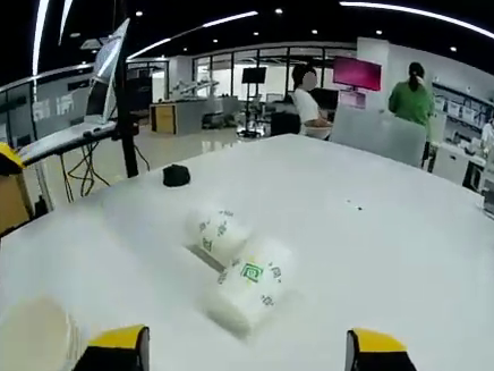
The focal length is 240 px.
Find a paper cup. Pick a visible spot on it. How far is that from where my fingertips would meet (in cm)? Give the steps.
Where the fingertips would meet: pixel (265, 314), depth ≈ 12.8 cm
Paper cup: pixel (250, 287), depth ≈ 19.4 cm
Forward = object depth - fingertip depth = 19.4 - 12.8 = 6.6 cm
Right of the fingertips ≈ -0.6 cm
Down from the fingertips ≈ 0.4 cm
Straight-line distance = √(forward² + right² + down²) = √(6.6² + (-0.6)² + 0.4²) = 6.6 cm
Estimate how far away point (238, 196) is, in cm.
47.2
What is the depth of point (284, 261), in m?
0.218
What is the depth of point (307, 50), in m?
4.437
